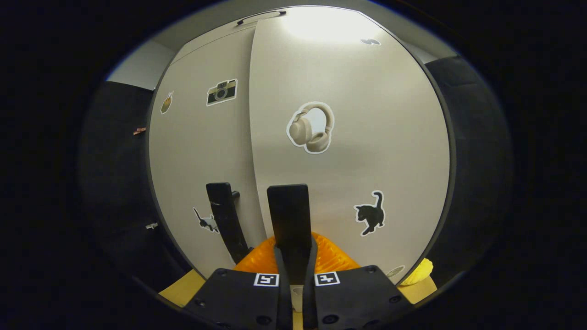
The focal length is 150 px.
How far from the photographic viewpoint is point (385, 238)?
136mm

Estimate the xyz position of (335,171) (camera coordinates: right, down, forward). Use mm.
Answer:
(39, 3, 134)

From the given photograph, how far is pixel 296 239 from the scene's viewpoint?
10.6 centimetres

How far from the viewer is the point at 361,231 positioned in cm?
13.8

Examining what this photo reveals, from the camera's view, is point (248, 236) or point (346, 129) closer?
point (346, 129)

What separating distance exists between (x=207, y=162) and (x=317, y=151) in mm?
152

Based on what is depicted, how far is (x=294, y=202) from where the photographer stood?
105 mm

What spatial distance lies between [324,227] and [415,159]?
0.132 m

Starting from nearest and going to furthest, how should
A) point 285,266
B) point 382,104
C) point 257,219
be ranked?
point 285,266, point 382,104, point 257,219

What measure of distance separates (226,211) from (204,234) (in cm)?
13.3

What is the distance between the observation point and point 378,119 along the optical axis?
123 millimetres

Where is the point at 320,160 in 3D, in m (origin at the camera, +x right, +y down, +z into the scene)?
(0.024, -0.009, 0.135)

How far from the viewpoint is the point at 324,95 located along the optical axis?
12.7cm

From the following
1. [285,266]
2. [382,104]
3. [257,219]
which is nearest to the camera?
[285,266]

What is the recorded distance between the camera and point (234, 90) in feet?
0.533

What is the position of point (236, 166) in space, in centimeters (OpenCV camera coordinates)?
(-7.3, -0.4, 17.4)

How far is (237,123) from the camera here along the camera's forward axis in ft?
0.549

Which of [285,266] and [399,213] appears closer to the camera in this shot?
[285,266]

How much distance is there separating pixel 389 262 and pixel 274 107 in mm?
279

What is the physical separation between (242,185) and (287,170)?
70 millimetres

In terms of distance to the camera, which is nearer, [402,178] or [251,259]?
[251,259]

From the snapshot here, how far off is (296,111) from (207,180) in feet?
0.518

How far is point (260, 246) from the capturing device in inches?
4.28
